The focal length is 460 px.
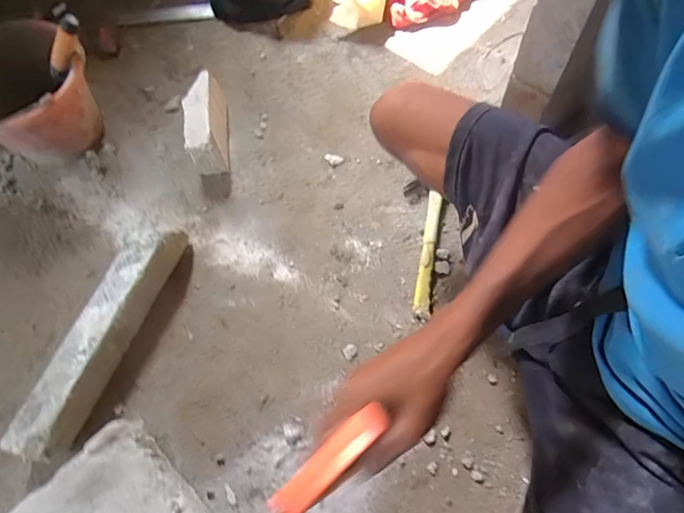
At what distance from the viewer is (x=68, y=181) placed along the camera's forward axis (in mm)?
929

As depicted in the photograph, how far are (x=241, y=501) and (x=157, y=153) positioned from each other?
25.84 inches

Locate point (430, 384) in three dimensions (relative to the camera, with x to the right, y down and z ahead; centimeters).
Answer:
(6.5, 9.4, 33.2)

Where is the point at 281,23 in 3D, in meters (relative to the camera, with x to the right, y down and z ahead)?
(-0.137, -0.537, 1.071)

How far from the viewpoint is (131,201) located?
897 millimetres

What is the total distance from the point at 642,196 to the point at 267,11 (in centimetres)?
100.2

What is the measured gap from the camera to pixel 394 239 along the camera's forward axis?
0.817 metres

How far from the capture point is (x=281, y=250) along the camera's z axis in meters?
0.824

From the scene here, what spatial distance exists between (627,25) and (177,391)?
2.375 feet

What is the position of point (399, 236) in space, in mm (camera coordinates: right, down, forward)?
(104, -36, 820)

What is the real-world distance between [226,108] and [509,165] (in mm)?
632

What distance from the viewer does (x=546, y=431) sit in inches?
18.80

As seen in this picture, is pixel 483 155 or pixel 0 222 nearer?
pixel 483 155

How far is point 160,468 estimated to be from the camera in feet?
2.049

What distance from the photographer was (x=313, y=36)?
3.601 feet

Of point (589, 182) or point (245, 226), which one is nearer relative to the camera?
point (589, 182)

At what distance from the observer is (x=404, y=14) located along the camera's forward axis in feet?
3.340

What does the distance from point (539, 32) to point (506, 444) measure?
57.8 cm

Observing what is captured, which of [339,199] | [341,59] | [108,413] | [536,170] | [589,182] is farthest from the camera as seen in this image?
[341,59]

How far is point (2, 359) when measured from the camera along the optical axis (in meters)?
0.777

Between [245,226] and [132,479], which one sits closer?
[132,479]

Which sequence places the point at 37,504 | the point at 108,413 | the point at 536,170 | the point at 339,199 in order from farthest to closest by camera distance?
the point at 339,199 → the point at 108,413 → the point at 37,504 → the point at 536,170

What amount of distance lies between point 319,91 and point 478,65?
35.0 centimetres
